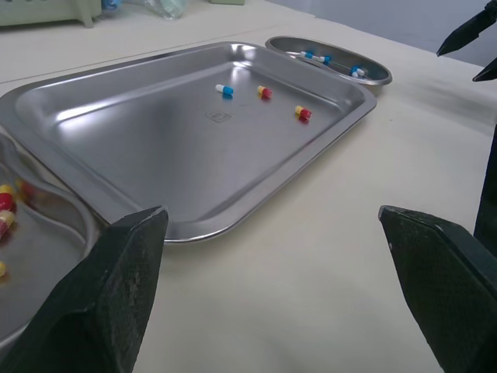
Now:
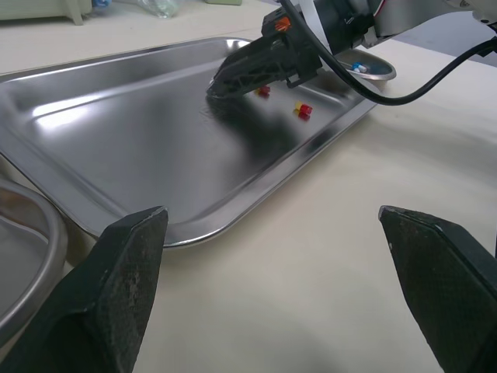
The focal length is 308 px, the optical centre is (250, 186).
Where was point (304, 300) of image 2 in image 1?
[300, 288]
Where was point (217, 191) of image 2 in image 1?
[223, 191]
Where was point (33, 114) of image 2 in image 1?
[57, 119]
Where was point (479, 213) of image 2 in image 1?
[462, 213]
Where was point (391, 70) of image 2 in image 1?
[388, 74]
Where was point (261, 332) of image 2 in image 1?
[263, 315]
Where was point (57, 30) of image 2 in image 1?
[69, 34]
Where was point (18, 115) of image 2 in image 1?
[43, 120]
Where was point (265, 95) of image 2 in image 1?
[267, 99]
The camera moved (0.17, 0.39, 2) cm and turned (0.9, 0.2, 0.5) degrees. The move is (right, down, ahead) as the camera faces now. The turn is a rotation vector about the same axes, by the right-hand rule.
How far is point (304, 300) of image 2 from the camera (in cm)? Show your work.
In image 1: (300, 288)
Lens distortion: small
Corrected for the turn = (300, 288) rotated by (-0.9, -0.2, -0.5) degrees = (300, 293)
Disparity in y = 293 - 300 = -7 px, too small to triangulate
Depth by eye ~ 13.2 cm
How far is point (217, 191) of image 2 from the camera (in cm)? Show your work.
In image 1: (223, 191)
Lens distortion: small
Corrected for the turn = (223, 191) rotated by (-0.9, -0.2, -0.5) degrees = (222, 196)
Disparity in x = 222 - 217 = 5 px, too small to triangulate
Depth by eye ~ 18.4 cm
